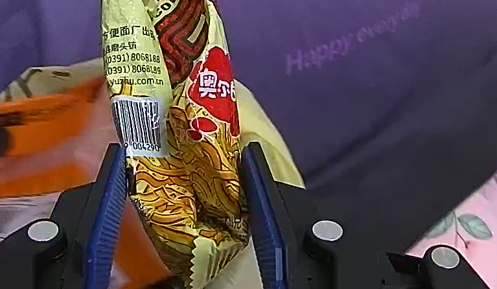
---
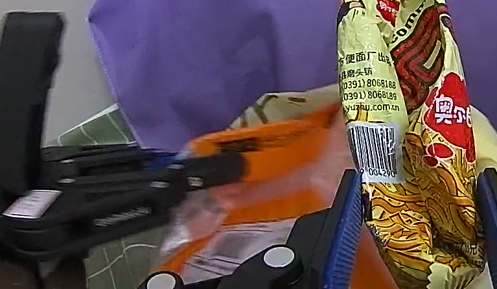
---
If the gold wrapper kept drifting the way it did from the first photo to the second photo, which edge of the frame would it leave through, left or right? right
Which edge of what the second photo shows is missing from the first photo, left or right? left
